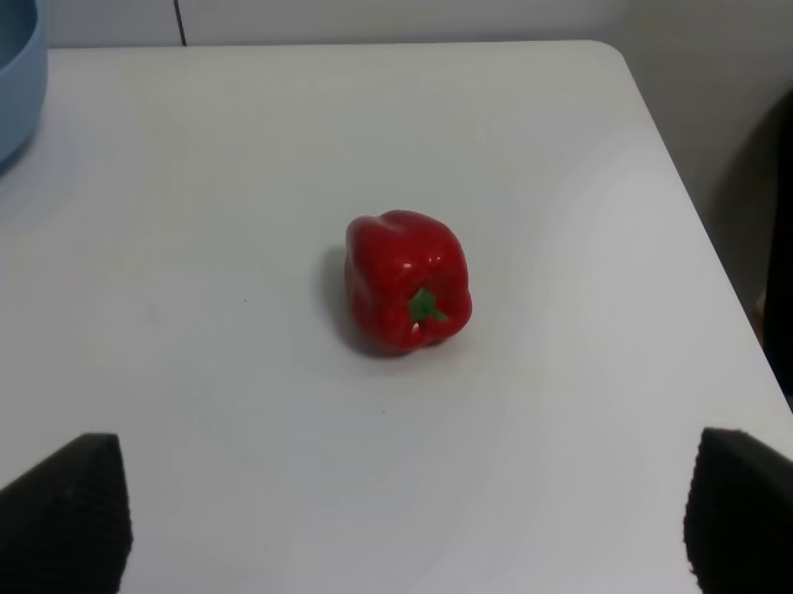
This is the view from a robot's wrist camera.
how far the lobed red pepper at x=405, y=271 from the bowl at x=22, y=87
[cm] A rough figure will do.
27

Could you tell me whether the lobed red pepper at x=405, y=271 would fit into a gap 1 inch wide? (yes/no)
no

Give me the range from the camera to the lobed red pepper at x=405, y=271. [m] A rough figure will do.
0.41

